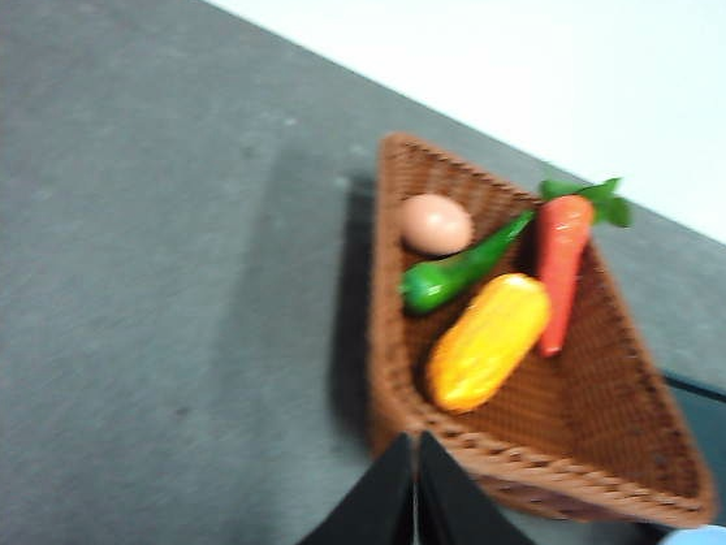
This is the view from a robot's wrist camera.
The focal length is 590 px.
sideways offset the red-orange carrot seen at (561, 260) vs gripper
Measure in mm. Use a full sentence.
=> Centering the tool tip on the red-orange carrot seen at (561, 260) calls for a sideways translation of 109 mm right.
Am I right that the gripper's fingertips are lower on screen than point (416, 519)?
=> No.
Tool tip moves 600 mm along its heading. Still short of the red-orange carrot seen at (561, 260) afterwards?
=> no
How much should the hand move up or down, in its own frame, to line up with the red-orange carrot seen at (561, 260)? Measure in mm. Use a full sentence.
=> In the gripper frame, the vertical correction needed to align with the red-orange carrot seen at (561, 260) is 54 mm down.
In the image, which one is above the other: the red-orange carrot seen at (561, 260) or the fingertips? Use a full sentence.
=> The red-orange carrot seen at (561, 260) appears above the fingertips in the image.
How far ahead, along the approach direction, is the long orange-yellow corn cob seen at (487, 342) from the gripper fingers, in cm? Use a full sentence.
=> The forward offset of the long orange-yellow corn cob seen at (487, 342) from the gripper's fingertips along the tool axis is 19.0 cm.
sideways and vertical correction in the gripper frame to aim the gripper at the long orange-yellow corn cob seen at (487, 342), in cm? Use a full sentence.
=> In the end effector's frame, pointing the fingers straight at the long orange-yellow corn cob seen at (487, 342) calls for a shift of 3.8 cm right and 6.1 cm down.
